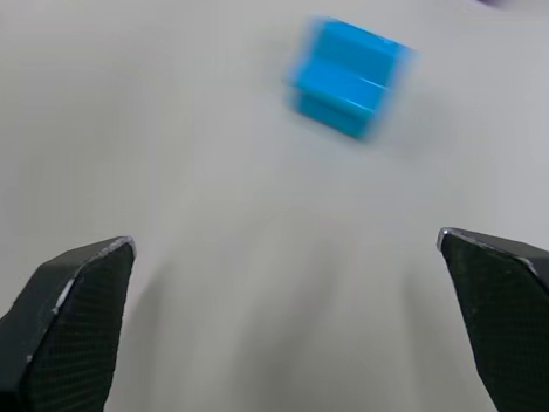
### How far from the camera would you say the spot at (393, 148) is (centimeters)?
Approximately 15.8 cm.

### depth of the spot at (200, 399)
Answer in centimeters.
Estimated at 11.3 cm.

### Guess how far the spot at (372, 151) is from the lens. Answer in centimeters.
About 15.7 cm from the camera.

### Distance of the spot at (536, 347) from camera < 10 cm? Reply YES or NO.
YES

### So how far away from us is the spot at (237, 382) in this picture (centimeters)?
That's 11.7 cm.

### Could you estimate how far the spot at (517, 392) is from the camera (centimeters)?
7.7 cm from the camera.

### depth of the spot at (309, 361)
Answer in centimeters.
The camera is 12.1 cm from the spot at (309, 361).

